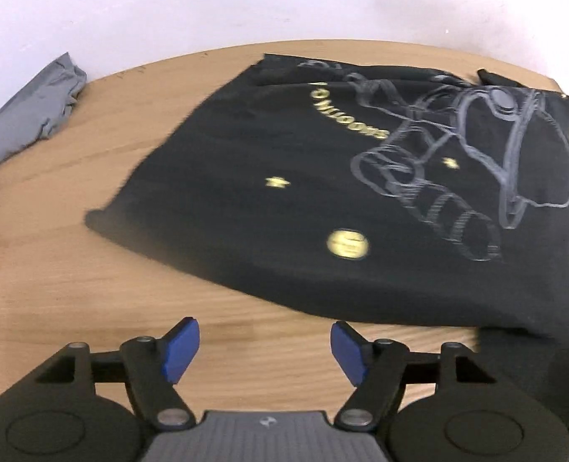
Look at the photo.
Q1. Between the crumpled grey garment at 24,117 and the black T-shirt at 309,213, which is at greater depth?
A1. The crumpled grey garment.

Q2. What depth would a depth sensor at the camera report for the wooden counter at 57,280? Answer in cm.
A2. 26.2 cm.

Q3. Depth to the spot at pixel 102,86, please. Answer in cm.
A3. 54.8 cm.

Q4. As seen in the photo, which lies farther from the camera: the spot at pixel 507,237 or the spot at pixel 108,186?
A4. The spot at pixel 108,186.

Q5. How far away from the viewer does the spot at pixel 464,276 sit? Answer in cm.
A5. 24.7 cm.

